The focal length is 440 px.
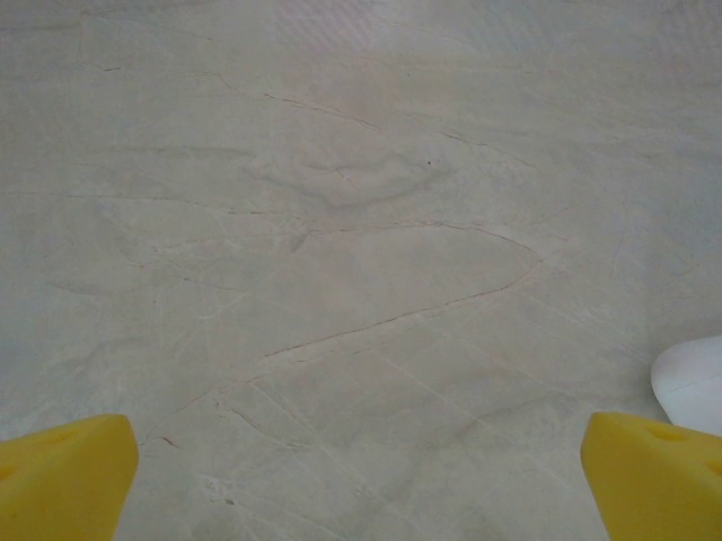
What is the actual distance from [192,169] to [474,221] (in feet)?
0.44

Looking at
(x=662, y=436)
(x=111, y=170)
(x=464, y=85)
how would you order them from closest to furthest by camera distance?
(x=662, y=436)
(x=111, y=170)
(x=464, y=85)

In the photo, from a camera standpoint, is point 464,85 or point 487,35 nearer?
point 464,85

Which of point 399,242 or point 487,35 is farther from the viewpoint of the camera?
point 487,35

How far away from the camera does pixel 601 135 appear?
9.28 inches

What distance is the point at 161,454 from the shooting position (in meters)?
0.14

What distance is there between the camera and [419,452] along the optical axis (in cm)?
13.8

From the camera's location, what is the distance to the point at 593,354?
6.30 inches

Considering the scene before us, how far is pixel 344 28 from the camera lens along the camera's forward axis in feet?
0.98

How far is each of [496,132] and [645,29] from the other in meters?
0.18

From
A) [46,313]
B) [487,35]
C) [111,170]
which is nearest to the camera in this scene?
[46,313]

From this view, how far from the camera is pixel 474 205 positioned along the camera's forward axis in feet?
0.66

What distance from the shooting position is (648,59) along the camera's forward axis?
285mm

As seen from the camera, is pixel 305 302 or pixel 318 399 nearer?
pixel 318 399

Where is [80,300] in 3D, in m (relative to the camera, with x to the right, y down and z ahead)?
(-0.104, 0.011, 0.167)

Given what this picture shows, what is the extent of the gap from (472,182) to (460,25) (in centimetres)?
15.9

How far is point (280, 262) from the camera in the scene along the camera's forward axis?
18.1 cm

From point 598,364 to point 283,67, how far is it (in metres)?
0.23

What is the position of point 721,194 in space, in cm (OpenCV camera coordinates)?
(17.7, -3.7, 21.1)

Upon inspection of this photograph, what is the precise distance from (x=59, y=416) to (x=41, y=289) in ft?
0.18

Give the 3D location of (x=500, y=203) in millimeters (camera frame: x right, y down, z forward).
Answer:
(67, -32, 203)

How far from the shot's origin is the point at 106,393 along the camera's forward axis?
0.15m

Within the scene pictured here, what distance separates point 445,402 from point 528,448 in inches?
1.14
